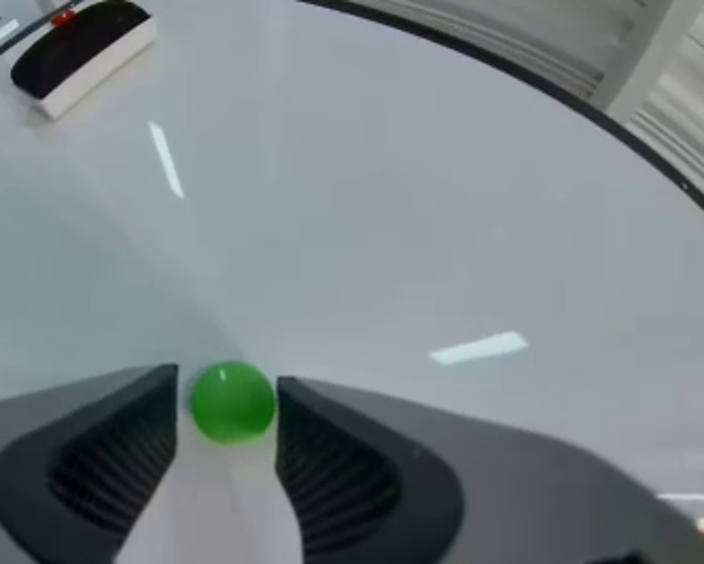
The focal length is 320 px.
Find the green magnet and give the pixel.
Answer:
[232, 401]

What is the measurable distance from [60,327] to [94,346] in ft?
0.07

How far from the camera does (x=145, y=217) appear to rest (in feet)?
0.44

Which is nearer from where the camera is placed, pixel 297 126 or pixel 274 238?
pixel 274 238

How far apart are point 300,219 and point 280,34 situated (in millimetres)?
175

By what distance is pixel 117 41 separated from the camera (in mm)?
140

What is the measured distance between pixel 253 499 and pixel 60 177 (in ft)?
0.64

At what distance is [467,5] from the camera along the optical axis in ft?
3.71

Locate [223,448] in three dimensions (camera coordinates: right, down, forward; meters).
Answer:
(-0.044, 0.066, 0.114)

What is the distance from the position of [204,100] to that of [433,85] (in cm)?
16.2

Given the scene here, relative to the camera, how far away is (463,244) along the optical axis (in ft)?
0.55

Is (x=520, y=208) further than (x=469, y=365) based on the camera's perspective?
Yes

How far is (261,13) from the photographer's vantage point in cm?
21.5

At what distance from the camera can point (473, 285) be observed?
6.40 inches

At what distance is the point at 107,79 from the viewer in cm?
15.7

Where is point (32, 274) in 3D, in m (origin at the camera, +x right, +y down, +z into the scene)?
(-0.155, 0.005, 0.109)

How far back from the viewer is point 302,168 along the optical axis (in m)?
0.16
